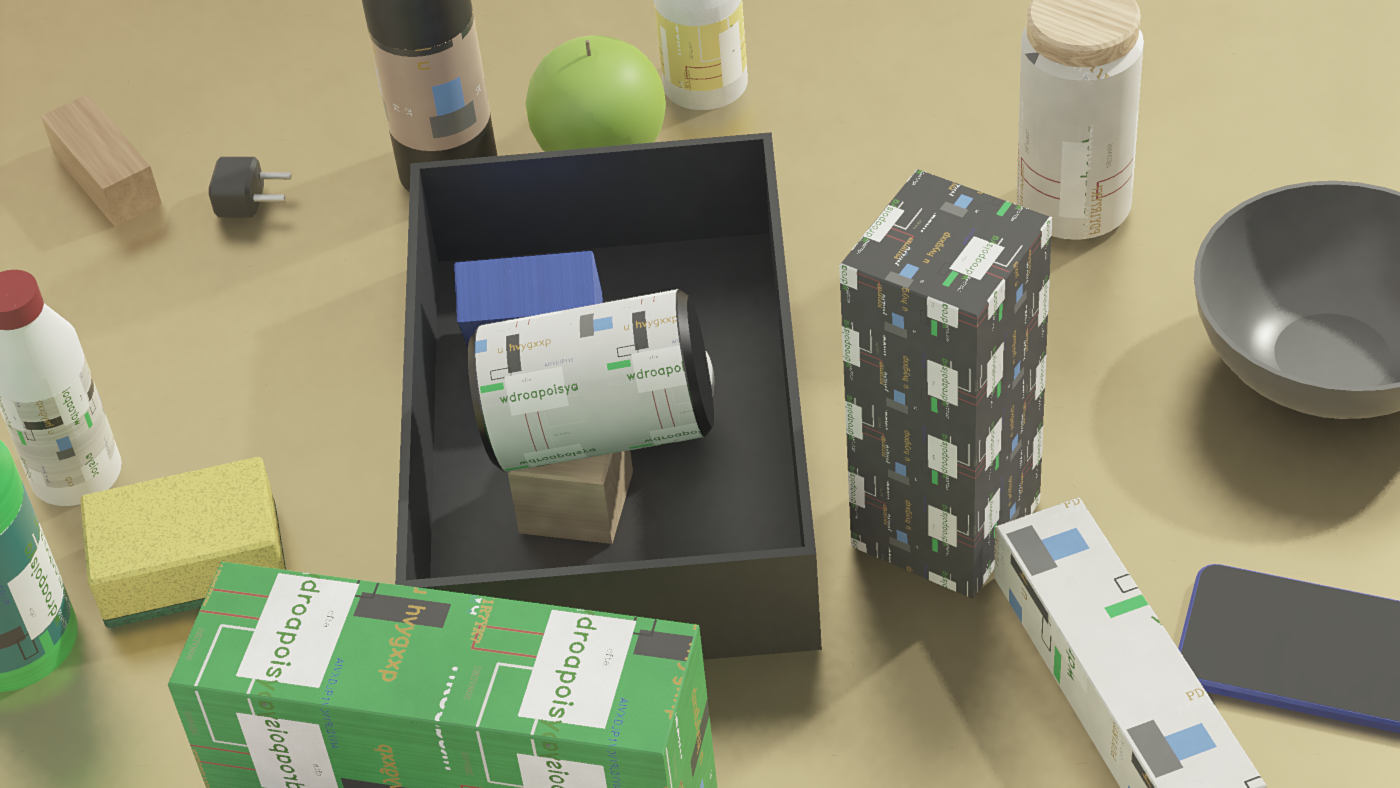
How much greater is the camera distance to the block near (101, 160) than to the sponge near (176, 538), in metres?
0.21 meters
How big is the depth gap between pixel (1367, 217) and pixel (1230, 756), in metres?
0.23 meters
Could you estimate how far pixel (186, 716) is from the camera, in metres?
1.10 meters
